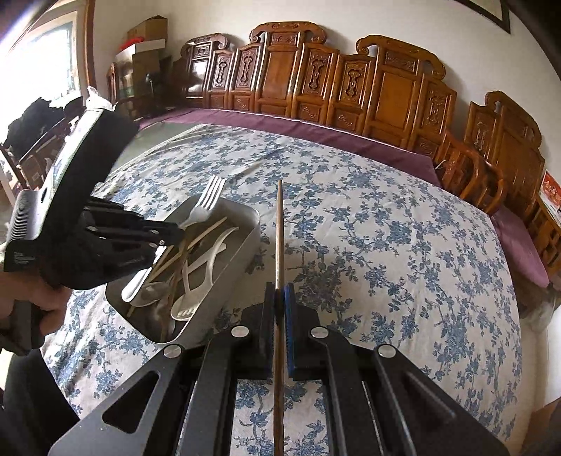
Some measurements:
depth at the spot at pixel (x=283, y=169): 47.0 cm
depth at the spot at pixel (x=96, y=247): 9.3 cm
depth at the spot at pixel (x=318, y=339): 7.5 cm
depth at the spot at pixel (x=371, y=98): 91.7 cm
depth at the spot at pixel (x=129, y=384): 4.5 cm
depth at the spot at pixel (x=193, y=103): 138.3 cm
